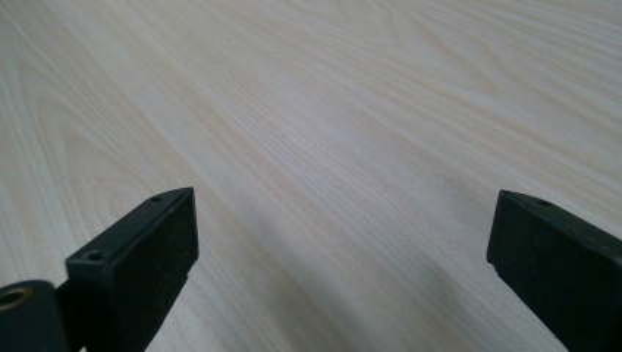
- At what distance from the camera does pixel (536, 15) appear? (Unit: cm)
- Maybe 17.8 cm.
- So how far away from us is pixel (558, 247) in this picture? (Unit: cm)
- Close to 6.9 cm.
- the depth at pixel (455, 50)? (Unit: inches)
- Roughly 6.8 in from the viewpoint.
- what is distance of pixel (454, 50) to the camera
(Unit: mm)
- Roughly 173 mm from the viewpoint.
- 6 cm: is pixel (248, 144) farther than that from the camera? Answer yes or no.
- yes
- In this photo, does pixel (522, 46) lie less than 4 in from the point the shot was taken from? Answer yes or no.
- no
